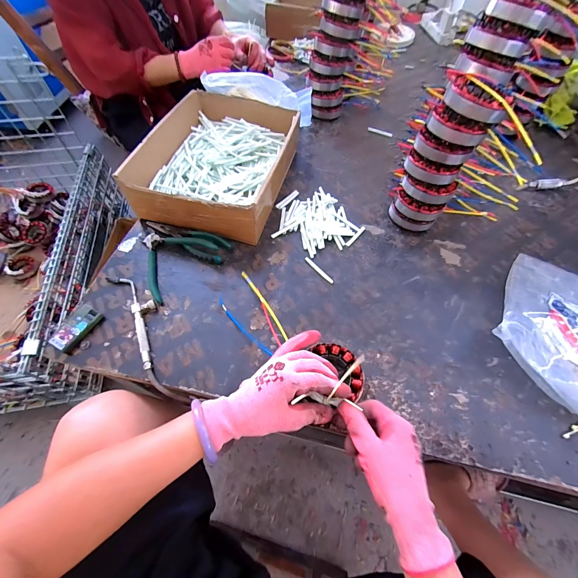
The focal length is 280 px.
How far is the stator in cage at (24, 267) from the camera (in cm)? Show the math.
Edge pixels: (3, 267), (38, 267)
Real size parallel to the image plane ≈ 12.3 cm
Size in pixels = 38 - 3 = 35 px
Distance = focal length * real size / size in pixels = 280 * 12.3 / 35 = 98.4 cm
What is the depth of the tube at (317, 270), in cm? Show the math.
Edge pixels: (304, 258), (333, 284)
Real size parallel to the image plane ≈ 6.6 cm
Size in pixels = sqrt((333 - 304)^2 + (284 - 258)^2) = 39 px
Distance = focal length * real size / size in pixels = 280 * 6.6 / 39 = 47.4 cm
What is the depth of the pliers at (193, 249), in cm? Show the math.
Edge pixels: (147, 262), (221, 262)
Real size parallel to the image plane ≈ 12.1 cm
Size in pixels = 221 - 147 = 74 px
Distance = focal length * real size / size in pixels = 280 * 12.1 / 74 = 45.8 cm
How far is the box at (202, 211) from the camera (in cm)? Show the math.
Edge pixels: (115, 171), (272, 209)
Real size parallel to the image plane ≈ 32.2 cm
Size in pixels = sqrt((272 - 115)^2 + (209 - 171)^2) = 162 px
Distance = focal length * real size / size in pixels = 280 * 32.2 / 162 = 55.7 cm
